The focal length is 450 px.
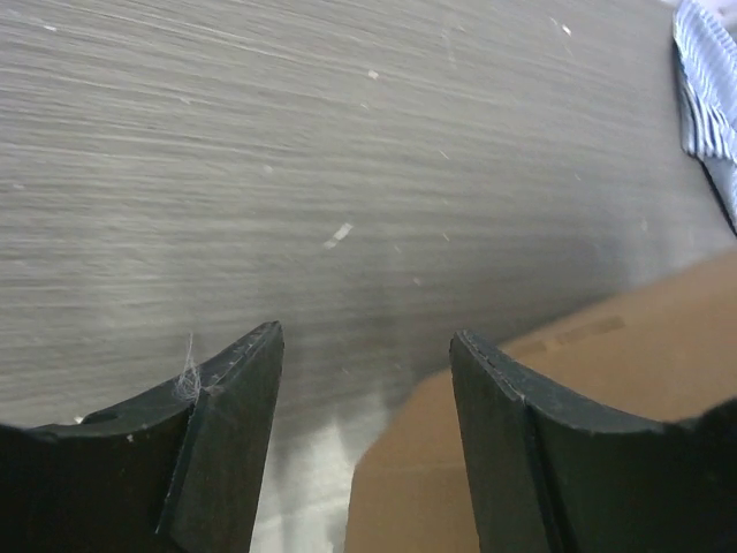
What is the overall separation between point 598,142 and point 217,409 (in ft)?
1.516

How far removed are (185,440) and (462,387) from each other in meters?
0.080

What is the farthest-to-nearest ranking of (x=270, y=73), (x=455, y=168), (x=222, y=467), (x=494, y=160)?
(x=494, y=160)
(x=455, y=168)
(x=270, y=73)
(x=222, y=467)

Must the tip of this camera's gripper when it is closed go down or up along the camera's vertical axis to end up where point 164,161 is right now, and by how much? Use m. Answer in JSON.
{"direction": "up", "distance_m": 0.077}

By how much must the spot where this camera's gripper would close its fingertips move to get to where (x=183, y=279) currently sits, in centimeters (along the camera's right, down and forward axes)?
(-9.0, -1.7, 7.5)

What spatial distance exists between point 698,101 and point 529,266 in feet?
1.277

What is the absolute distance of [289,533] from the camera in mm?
226

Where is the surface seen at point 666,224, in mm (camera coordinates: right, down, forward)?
(316, -58, 475)

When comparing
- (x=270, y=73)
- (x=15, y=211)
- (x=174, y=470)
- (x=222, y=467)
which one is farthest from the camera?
(x=270, y=73)

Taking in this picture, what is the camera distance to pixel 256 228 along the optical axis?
9.78 inches

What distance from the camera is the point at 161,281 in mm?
219

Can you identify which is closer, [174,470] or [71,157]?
[174,470]

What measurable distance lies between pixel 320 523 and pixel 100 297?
0.157 m

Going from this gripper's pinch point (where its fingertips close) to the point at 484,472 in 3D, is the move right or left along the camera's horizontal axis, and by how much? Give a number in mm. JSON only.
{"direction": "right", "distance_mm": 30}

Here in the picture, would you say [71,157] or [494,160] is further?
[494,160]

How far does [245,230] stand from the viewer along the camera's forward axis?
0.245 meters

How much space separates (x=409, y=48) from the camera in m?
0.334

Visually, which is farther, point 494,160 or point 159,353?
point 494,160

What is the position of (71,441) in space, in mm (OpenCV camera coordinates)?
(-31, 17, 46)

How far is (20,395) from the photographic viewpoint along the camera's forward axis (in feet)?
0.603

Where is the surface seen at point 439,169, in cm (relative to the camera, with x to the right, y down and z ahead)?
(5.1, -7.8, 32.5)

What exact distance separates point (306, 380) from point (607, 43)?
494mm

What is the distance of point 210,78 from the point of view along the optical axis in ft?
0.825

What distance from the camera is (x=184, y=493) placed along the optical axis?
73mm

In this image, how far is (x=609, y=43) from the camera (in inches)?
19.27

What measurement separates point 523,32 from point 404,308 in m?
0.300

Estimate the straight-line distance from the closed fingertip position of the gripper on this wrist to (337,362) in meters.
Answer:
0.113
